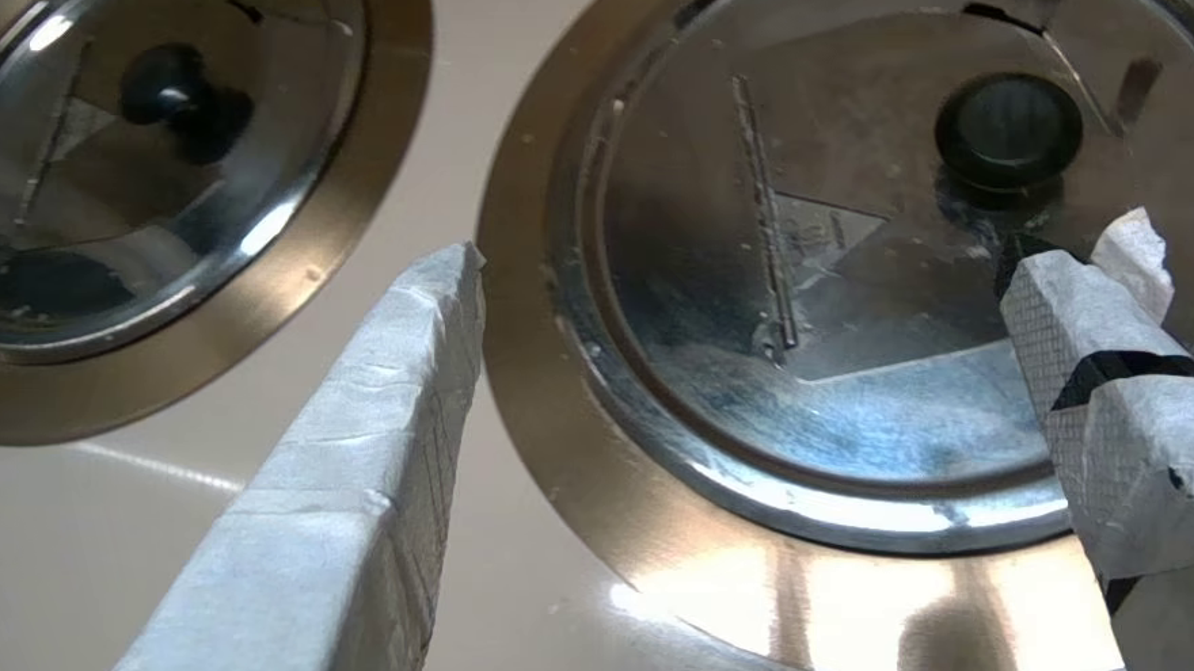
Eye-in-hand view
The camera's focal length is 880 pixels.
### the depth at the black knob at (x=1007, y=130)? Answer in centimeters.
About 26 cm.

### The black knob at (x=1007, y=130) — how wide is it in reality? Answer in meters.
About 0.04 m.

